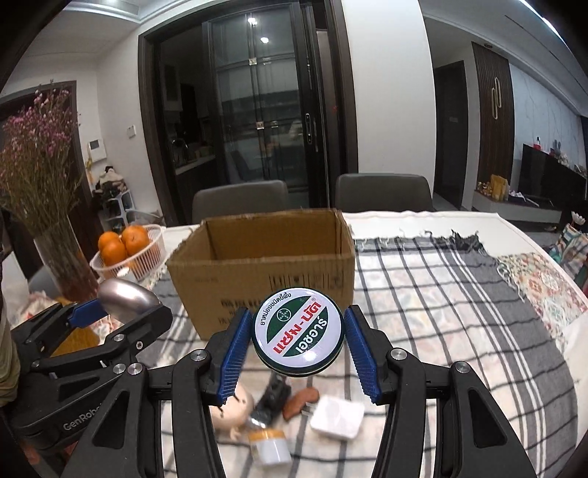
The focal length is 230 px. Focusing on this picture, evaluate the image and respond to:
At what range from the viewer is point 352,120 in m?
1.237

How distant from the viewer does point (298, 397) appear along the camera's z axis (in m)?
0.234

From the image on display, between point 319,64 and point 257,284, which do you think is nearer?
point 257,284

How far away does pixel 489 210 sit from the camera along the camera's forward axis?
1.794m

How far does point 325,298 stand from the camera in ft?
0.387

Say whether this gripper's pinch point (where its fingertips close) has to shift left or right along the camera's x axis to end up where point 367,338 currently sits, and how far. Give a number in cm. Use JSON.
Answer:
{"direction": "right", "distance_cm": 2.8}

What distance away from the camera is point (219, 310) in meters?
0.280

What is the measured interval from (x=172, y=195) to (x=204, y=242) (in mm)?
1672

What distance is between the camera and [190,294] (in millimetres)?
269

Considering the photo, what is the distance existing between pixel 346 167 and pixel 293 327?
5.050ft

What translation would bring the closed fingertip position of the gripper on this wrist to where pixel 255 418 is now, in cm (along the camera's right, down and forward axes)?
(-4.6, 14.2, 6.5)

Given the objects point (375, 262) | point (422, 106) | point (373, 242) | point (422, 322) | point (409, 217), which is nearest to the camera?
point (422, 322)

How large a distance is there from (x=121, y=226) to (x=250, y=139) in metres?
1.306

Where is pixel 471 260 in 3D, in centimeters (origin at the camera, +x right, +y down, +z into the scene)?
(42.4, 1.8, 43.1)

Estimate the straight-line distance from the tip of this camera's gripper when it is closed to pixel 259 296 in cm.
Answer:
13.9

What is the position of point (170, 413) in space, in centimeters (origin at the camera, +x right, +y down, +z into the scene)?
(-17.3, 21.8, 21.5)

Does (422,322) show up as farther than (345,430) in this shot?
Yes

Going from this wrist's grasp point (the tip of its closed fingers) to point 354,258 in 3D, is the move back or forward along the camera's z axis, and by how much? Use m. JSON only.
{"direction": "forward", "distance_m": 0.103}

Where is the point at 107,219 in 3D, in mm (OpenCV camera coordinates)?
(-1646, -291, 1444)

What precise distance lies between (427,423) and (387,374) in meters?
0.233

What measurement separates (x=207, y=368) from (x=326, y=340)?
5.7 centimetres

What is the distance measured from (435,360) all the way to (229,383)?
30.6cm

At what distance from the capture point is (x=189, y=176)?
6.397 feet

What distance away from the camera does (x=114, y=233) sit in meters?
0.540

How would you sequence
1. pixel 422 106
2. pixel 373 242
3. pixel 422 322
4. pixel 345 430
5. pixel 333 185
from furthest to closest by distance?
1. pixel 333 185
2. pixel 422 106
3. pixel 373 242
4. pixel 422 322
5. pixel 345 430

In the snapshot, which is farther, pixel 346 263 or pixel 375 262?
pixel 375 262

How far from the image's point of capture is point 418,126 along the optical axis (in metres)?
1.200
